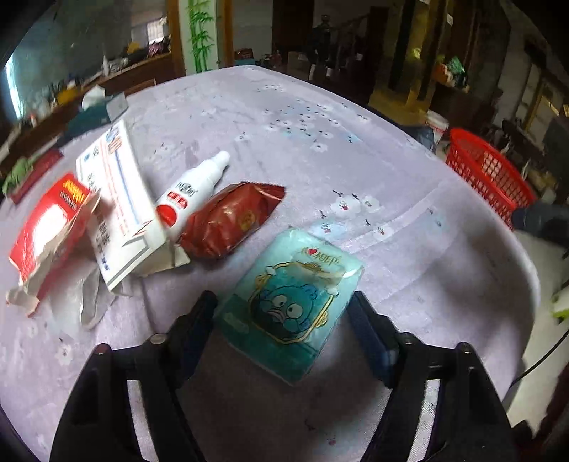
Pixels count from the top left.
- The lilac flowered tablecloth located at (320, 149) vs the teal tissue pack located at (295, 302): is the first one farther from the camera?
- Yep
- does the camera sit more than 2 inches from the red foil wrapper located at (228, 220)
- Yep
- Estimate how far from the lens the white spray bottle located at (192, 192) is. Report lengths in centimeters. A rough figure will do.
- The z-distance from the camera to the white spray bottle located at (192, 192) is 14 centimeters.
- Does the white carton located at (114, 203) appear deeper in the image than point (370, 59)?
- Nope
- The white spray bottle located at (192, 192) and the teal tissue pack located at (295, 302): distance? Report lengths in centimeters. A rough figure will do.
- Measured in 3D, the distance from the white spray bottle located at (192, 192) to the teal tissue pack located at (295, 302) is 10 centimeters.
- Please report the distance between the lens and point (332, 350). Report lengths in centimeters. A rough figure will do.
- Point (332, 350) sits 11 centimeters from the camera.
